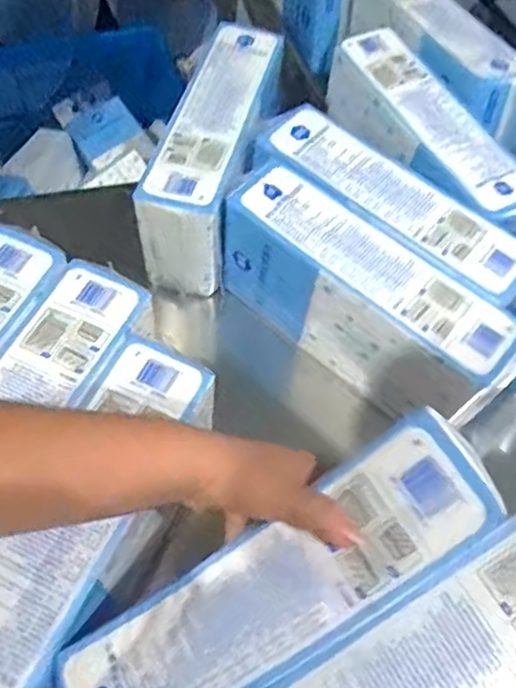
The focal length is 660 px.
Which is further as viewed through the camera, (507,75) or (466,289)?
(507,75)

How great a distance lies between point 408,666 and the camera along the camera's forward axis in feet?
1.366

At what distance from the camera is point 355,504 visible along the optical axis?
0.437 m

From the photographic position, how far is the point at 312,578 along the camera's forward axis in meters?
0.430

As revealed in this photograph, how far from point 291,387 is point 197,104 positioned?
358 millimetres

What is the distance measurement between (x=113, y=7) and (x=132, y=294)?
1.814 metres

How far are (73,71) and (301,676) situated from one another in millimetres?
1541

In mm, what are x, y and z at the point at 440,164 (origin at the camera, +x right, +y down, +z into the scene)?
(201, -198, 718)

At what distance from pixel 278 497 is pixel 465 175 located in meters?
0.439

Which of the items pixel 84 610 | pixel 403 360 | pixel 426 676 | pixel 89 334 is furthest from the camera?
pixel 403 360

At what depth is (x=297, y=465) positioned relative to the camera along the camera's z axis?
1.541 ft

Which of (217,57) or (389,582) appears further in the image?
(217,57)

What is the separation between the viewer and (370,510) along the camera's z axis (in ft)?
1.421

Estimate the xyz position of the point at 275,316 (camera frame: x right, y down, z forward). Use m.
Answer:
(0.020, -0.032, 0.769)

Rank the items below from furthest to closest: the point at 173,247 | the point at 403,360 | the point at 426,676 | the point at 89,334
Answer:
1. the point at 173,247
2. the point at 403,360
3. the point at 89,334
4. the point at 426,676

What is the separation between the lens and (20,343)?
57.8cm

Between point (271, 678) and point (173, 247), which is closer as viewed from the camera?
point (271, 678)

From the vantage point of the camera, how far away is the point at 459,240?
67.1cm

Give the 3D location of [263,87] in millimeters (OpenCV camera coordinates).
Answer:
(6, -313, 796)

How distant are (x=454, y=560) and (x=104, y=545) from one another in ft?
0.813

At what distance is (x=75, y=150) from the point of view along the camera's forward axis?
1.617 m

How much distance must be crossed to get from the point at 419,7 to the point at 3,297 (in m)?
0.677

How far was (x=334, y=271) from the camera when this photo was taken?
2.092ft
